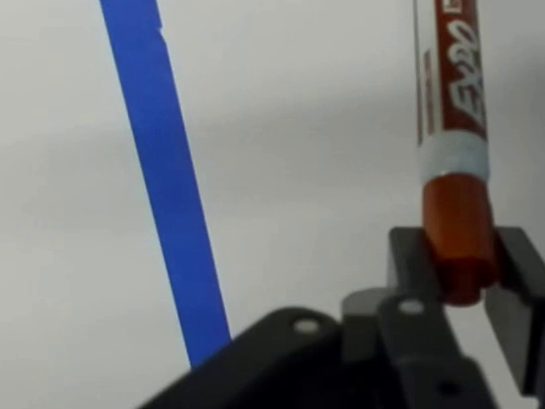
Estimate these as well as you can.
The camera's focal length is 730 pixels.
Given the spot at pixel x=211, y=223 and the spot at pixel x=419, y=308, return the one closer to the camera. The spot at pixel x=419, y=308
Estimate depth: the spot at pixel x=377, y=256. About 32.6 cm
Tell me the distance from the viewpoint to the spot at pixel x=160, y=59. About 30.4 cm
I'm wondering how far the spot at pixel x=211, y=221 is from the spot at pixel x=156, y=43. About 8.2 cm
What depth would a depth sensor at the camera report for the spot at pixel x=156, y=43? About 30.2 cm
